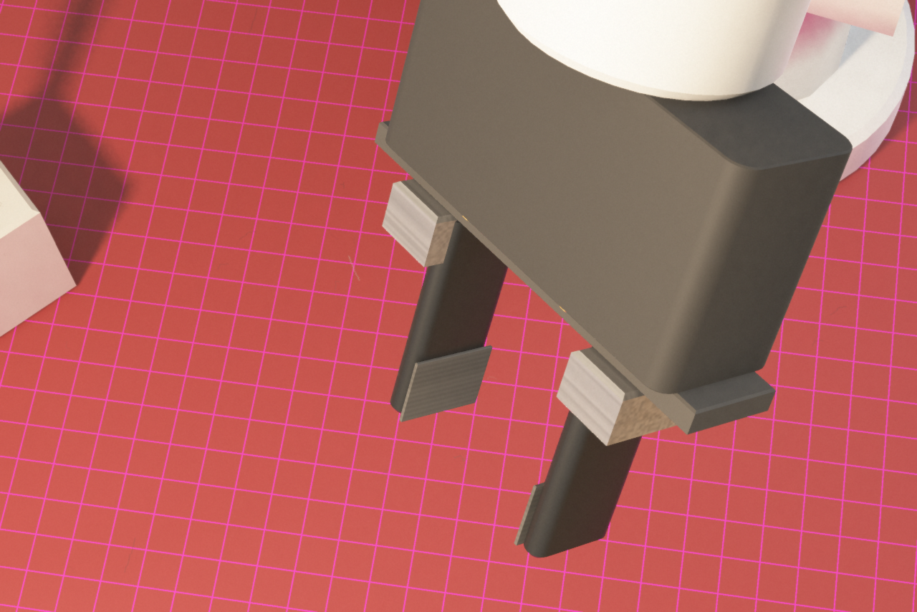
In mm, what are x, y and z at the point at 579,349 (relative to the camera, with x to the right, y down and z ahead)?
(50, 18, 812)

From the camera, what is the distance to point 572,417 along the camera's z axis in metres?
0.402

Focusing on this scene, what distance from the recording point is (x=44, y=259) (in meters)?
0.795

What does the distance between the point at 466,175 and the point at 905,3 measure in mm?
481

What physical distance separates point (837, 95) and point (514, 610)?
25.3 centimetres

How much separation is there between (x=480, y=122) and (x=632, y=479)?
0.407 meters

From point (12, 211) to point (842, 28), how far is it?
338 millimetres

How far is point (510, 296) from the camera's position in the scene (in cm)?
82.2

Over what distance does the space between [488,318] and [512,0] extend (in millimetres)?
103

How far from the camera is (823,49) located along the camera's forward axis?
2.574 feet

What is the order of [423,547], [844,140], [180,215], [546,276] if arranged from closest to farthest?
[844,140] < [546,276] < [423,547] < [180,215]

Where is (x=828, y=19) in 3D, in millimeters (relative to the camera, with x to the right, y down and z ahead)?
(144, -112, 763)

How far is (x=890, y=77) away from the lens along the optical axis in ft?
2.690

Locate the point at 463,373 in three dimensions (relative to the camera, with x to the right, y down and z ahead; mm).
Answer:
(1, 16, 454)

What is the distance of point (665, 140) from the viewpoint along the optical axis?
359 millimetres

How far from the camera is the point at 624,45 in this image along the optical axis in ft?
1.158

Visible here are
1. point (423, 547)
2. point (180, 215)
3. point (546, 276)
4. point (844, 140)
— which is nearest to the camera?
point (844, 140)

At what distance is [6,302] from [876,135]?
369 mm

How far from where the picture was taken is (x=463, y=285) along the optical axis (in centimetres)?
43.7

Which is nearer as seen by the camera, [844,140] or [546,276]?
[844,140]

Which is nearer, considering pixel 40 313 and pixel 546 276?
pixel 546 276

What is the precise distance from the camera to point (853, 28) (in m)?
0.830
